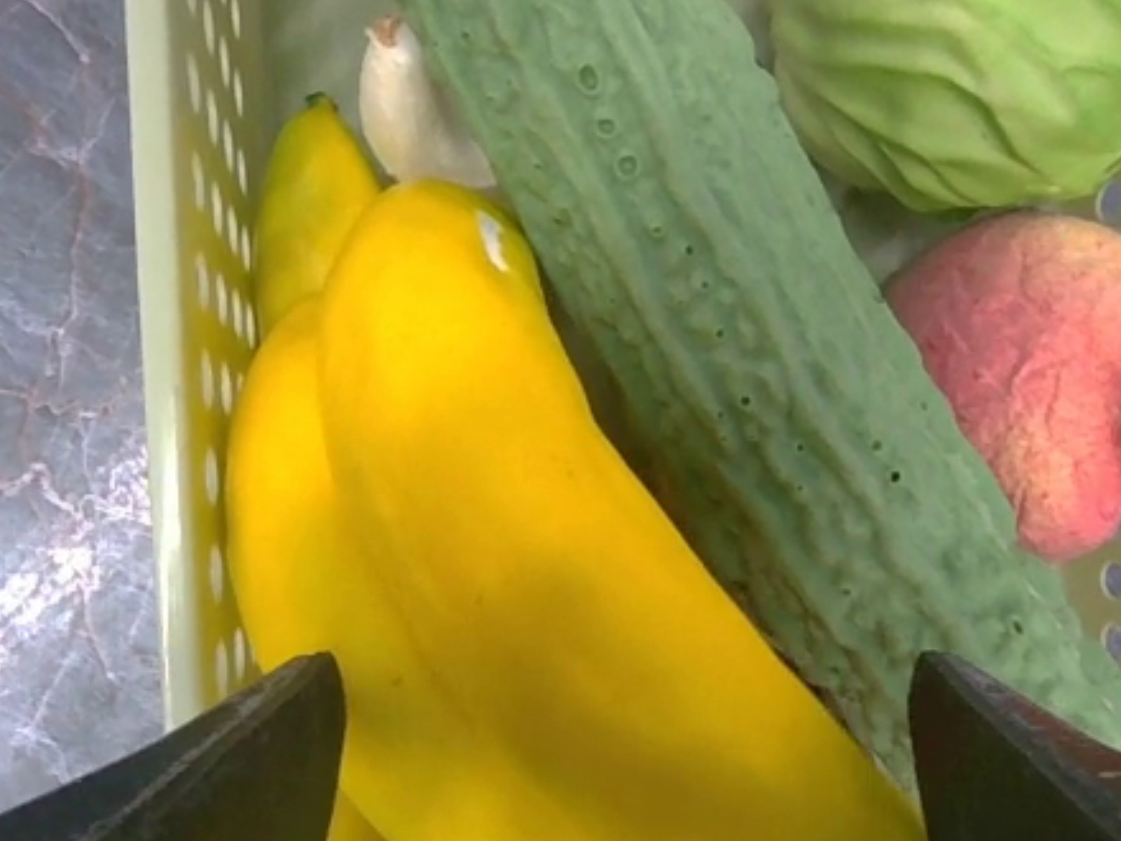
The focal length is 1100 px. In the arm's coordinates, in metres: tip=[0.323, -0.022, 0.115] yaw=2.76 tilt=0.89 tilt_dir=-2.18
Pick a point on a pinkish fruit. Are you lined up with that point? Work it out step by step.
Pinkish fruit: at (1045, 309)
Spot straight below the gripper: (625, 686)
Gap right in the picture ≈ 0.087 m
Gap up in the picture ≈ 0.061 m
Picture right, in the arm's axes = (cos(yaw), sin(yaw)) = (cos(2.76), sin(2.76)) = (-0.928, 0.372)
Picture up, in the arm's axes = (-sin(yaw), cos(yaw)) = (-0.372, -0.928)
Move = gap right × picture right + gap up × picture up = 0.087 × (-0.928, 0.372) + 0.061 × (-0.372, -0.928) = (-0.103, -0.024) m
Target = tip + move = (0.323, -0.022) + (-0.103, -0.024) = (0.220, -0.046) m
Length of the move = √((-0.103)² + (-0.024)²) = 0.106 m
Lined up (within 0.02 m)? 0.106 ≥ 0.02, so no
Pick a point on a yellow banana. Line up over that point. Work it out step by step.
Yellow banana: at (663, 826)
Spot straight below the gripper: (625, 686)
Gap right in the picture ≈ -0.001 m
Gap up in the picture ≈ -0.014 m
Picture right, in the arm's axes = (cos(yaw), sin(yaw)) = (cos(2.76), sin(2.76)) = (-0.928, 0.372)
Picture up, in the arm's axes = (-sin(yaw), cos(yaw)) = (-0.372, -0.928)
Move = gap right × picture right + gap up × picture up = -0.001 × (-0.928, 0.372) + (-0.014) × (-0.372, -0.928) = (0.006, 0.013) m
Target = tip + move = (0.323, -0.022) + (0.006, 0.013) = (0.329, -0.009) m
Length of the move = √(0.006² + 0.013²) = 0.014 m
Lined up before moving (within 0.02 m)? 0.014 < 0.02, so yes
